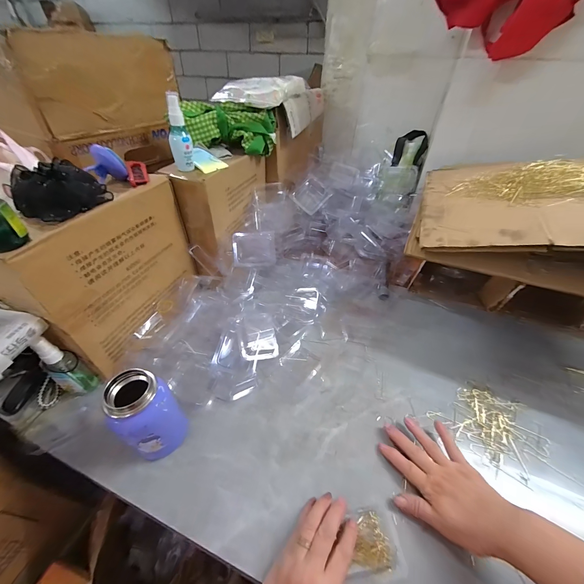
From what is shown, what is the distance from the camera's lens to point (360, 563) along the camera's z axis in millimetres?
307

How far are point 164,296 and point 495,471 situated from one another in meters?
0.639

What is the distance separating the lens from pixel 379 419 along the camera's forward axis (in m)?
0.426

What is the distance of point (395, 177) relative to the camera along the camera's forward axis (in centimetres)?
79.5

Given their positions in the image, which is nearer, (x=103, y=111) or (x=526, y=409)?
(x=526, y=409)

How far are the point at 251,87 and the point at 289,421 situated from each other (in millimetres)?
705

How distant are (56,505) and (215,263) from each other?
0.576m

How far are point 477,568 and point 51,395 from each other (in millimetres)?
660

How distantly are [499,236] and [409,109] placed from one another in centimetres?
60.8

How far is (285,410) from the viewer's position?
433 millimetres

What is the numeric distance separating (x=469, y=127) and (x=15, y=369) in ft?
3.759

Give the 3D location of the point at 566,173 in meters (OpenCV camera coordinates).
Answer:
(0.522, -0.226, 0.495)

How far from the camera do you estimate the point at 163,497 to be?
1.125ft

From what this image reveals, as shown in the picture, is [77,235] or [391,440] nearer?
[77,235]

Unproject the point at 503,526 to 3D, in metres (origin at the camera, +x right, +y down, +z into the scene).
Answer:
(0.227, 0.252, 0.280)

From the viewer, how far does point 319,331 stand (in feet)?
1.864

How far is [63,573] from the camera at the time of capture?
0.484 m

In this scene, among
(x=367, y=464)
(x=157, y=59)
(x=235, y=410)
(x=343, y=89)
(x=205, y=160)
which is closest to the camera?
(x=367, y=464)

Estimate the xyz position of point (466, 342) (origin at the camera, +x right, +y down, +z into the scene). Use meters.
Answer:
(0.378, 0.109, 0.563)

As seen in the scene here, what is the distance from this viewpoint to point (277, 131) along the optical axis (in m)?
0.650

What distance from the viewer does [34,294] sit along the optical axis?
31.6 cm

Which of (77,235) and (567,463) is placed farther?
(567,463)

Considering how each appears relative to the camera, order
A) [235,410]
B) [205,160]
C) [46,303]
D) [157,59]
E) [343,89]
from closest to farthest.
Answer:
[46,303], [235,410], [205,160], [157,59], [343,89]
